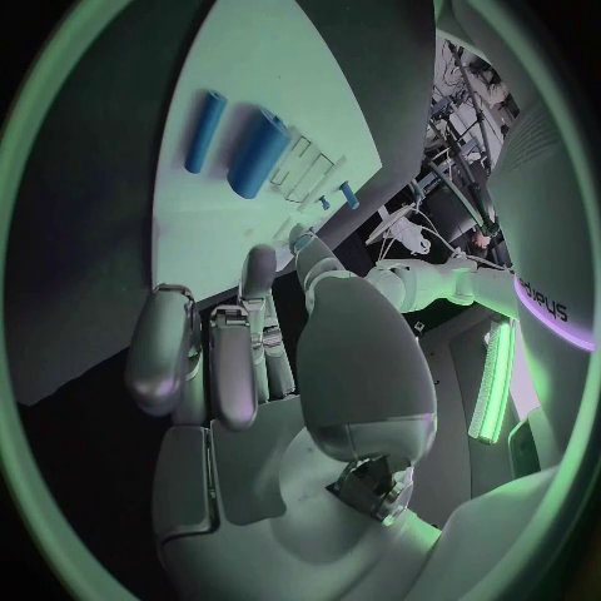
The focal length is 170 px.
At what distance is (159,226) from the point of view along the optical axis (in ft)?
0.422

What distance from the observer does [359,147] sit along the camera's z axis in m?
0.212

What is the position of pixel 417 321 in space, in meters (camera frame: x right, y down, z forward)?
(2.242, 0.319, 2.625)

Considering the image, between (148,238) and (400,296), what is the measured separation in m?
0.459

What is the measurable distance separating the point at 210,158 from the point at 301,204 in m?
0.182

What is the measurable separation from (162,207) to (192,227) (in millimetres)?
49

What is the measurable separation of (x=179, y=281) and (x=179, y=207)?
130 mm

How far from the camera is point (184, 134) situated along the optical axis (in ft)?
0.268

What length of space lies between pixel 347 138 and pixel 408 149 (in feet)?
0.864

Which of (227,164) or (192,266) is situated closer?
(227,164)

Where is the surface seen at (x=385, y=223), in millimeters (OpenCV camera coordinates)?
(907, -622, 1512)

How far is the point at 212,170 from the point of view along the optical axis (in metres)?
0.124

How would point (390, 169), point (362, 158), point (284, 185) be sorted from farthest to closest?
1. point (390, 169)
2. point (362, 158)
3. point (284, 185)

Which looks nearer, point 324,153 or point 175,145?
point 175,145

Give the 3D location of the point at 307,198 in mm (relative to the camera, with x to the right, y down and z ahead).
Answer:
(19, -136, 263)

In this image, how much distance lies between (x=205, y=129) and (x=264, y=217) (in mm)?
165

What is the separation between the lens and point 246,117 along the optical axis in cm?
10.0

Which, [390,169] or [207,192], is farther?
[390,169]

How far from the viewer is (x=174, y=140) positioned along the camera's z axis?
80 millimetres

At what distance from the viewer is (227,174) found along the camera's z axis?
13.8 centimetres

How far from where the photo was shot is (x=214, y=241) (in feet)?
0.701

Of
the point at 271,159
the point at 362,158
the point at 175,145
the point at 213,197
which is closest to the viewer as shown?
the point at 175,145

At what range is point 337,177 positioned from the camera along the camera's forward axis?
0.251 meters
